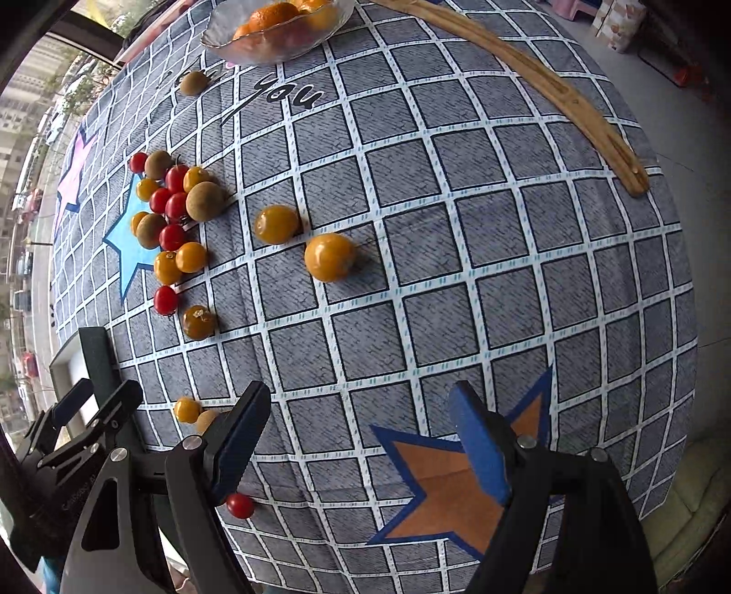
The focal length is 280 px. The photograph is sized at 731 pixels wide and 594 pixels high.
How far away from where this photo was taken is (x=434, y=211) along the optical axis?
5.45 inches

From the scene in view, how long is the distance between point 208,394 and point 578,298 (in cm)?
25.1

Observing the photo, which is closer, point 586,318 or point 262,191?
point 586,318

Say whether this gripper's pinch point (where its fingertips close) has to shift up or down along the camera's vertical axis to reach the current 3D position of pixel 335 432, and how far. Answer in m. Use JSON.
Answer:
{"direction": "down", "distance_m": 0.036}

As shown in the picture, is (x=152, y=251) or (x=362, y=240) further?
(x=152, y=251)

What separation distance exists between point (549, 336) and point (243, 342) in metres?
0.182

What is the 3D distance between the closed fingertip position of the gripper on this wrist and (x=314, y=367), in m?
0.040

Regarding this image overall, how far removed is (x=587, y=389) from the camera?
0.124 m

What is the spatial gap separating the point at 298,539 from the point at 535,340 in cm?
22.9

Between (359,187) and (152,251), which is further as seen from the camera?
(152,251)

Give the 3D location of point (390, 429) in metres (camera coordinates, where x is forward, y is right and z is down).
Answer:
(0.151, 0.018, 0.067)

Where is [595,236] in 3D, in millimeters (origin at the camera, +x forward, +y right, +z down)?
(118, 141, -45)

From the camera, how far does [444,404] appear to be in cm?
14.5

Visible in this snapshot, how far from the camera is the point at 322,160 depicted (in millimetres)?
151

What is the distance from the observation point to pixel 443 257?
14.1cm

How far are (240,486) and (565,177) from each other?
0.315 meters

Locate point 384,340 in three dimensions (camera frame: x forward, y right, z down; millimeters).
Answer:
(149, 14, 15)

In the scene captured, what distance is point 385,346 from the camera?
0.149 m

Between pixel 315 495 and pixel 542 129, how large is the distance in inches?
11.24

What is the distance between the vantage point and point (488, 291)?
13.6 cm

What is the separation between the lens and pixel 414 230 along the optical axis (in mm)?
143

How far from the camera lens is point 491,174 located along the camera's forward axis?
131mm

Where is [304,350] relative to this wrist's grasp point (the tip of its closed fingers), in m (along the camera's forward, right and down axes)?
(0.031, -0.033, -0.014)

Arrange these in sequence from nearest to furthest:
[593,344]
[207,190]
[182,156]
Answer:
1. [593,344]
2. [207,190]
3. [182,156]

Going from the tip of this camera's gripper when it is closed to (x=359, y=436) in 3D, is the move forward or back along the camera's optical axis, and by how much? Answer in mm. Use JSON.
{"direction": "forward", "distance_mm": 27}

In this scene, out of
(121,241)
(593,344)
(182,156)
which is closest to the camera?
(593,344)
